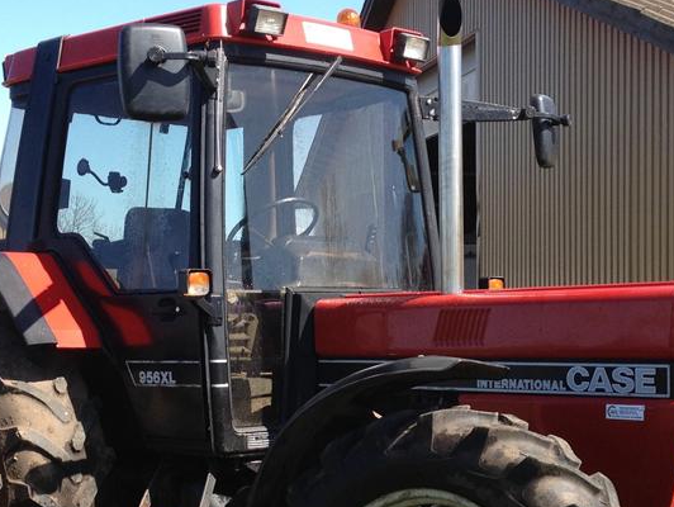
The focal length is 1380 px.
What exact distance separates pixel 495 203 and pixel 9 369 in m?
10.3

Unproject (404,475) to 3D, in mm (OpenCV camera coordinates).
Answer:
(207, 678, 4187)

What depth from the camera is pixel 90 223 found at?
5.84m

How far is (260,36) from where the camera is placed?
5.52 m

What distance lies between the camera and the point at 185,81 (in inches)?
197

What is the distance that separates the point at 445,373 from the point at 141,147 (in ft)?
6.40

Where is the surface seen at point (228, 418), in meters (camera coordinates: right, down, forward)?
(-0.42, 0.64, 5.34)

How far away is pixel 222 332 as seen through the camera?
17.4ft

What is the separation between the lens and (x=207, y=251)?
5.30 m

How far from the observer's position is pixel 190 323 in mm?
5377

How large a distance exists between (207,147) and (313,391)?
3.35 ft

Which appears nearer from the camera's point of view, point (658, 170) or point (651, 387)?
point (651, 387)

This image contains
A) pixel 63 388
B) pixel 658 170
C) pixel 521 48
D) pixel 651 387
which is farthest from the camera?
pixel 521 48

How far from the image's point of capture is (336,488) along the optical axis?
4.33 metres

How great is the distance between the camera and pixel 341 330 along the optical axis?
5.22 meters

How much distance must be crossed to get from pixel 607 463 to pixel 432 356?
2.20ft

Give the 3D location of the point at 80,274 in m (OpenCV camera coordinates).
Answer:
(-1.07, 0.09, 5.79)

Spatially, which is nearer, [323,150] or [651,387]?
[651,387]

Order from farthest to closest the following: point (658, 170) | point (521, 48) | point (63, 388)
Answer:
point (521, 48)
point (658, 170)
point (63, 388)

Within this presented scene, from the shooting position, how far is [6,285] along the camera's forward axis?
18.1 feet

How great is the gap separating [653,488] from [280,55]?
7.60 feet

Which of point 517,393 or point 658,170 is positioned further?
point 658,170

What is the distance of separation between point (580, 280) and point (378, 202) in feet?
24.5
